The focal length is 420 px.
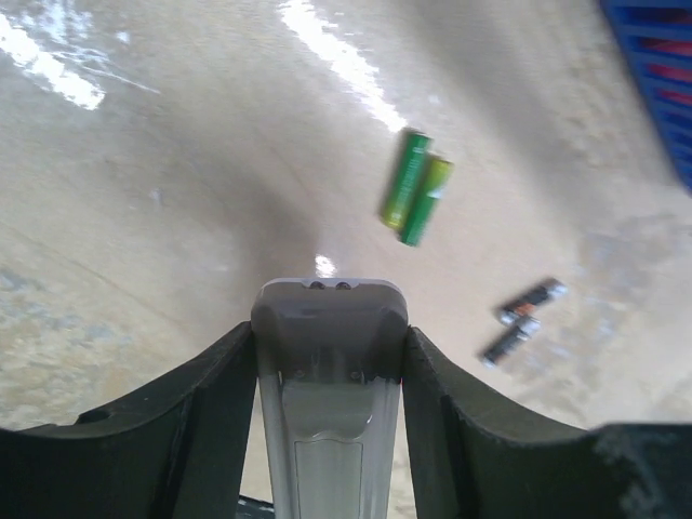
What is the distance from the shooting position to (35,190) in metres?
0.157

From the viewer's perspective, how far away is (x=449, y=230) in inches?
8.65

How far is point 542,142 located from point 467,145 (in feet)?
0.138

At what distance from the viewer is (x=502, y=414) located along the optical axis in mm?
73

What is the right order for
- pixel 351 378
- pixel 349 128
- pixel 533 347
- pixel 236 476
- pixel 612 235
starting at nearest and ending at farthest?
pixel 236 476, pixel 351 378, pixel 349 128, pixel 612 235, pixel 533 347

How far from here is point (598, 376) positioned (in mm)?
327

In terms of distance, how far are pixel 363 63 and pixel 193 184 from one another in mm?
85

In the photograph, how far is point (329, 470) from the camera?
0.153 meters

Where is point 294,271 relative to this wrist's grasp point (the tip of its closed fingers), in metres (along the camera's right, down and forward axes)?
(-0.020, -0.020, 0.058)

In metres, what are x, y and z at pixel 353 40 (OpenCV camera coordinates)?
(0.000, -0.087, 0.163)

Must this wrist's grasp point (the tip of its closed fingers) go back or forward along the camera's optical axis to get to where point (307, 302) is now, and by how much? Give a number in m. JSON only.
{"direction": "back", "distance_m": 0.020}

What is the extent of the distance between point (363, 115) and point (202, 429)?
0.459 ft

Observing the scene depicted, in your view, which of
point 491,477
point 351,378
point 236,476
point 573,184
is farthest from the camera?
point 573,184

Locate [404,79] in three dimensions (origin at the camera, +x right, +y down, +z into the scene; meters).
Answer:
(0.022, -0.077, 0.176)

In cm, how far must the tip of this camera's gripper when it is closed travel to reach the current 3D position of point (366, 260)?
7.2

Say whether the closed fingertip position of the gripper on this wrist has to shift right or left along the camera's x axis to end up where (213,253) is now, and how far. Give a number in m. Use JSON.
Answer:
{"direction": "left", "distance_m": 0.054}

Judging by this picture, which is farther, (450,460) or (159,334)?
(159,334)

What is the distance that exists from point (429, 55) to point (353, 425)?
14.8cm

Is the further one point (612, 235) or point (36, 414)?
point (612, 235)

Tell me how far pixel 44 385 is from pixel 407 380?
7.25 inches

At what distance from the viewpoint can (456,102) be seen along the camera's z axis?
187 mm

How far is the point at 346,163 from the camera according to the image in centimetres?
18.7

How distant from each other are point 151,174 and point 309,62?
0.076 m

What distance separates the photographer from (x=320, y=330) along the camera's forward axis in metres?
0.128

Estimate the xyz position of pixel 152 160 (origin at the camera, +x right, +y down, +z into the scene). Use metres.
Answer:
(-0.078, -0.040, 0.164)

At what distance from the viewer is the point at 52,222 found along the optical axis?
0.538 feet

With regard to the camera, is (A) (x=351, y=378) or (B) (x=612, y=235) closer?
(A) (x=351, y=378)
